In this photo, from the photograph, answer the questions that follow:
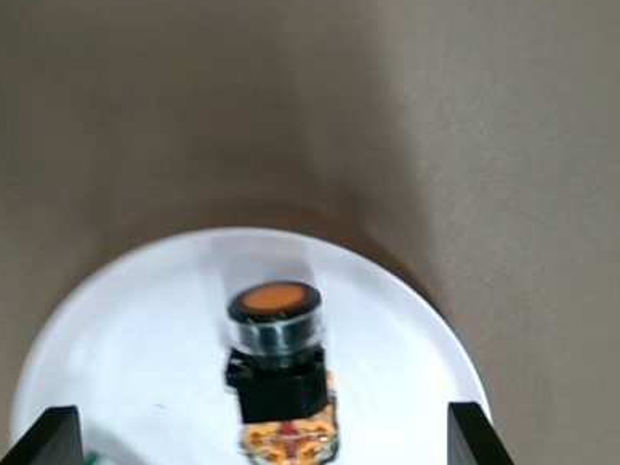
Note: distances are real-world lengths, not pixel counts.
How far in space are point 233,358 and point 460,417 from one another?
10.4 centimetres

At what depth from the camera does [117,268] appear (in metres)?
0.23

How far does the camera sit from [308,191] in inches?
9.36

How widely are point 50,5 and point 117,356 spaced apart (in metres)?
0.14

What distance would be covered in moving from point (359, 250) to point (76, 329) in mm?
114

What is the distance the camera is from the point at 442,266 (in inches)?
9.51

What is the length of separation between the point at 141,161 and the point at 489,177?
13.2 cm

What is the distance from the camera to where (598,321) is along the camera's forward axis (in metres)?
0.24

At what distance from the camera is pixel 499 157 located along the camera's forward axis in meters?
0.23

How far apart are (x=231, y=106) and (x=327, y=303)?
83 mm

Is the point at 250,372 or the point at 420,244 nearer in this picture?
the point at 250,372

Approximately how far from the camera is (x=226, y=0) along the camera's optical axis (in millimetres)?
222

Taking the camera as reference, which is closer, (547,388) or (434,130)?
(434,130)

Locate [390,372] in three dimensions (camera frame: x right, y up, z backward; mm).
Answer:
(31, -54, -246)

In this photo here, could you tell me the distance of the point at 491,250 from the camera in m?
0.24

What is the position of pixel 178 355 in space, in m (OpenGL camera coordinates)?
(-0.052, -0.048, -0.250)

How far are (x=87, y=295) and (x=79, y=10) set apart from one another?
10.7cm

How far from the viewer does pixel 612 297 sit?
9.46 inches

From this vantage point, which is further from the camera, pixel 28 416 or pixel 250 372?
pixel 28 416

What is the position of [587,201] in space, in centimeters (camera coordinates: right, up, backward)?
(10.4, 1.2, -23.2)

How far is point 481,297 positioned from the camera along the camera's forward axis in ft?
0.80
